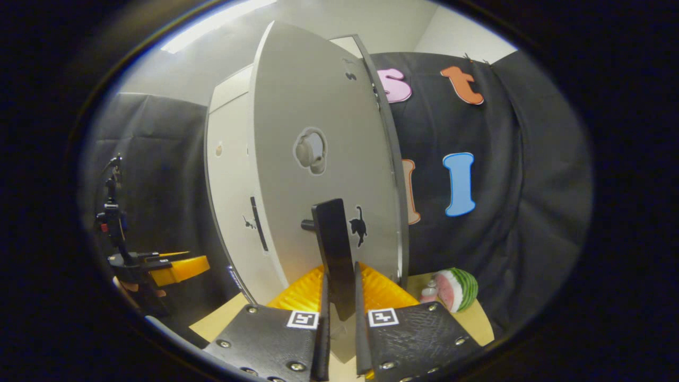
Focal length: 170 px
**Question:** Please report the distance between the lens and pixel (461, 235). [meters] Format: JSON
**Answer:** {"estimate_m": 0.563}

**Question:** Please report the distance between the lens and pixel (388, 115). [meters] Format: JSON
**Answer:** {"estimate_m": 0.232}

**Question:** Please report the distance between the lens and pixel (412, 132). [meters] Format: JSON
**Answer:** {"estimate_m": 0.500}

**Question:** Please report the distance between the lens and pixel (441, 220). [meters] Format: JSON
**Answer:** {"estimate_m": 0.569}

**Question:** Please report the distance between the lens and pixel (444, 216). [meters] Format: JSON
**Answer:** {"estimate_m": 0.561}

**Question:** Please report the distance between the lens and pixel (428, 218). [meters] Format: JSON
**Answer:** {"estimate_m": 0.577}

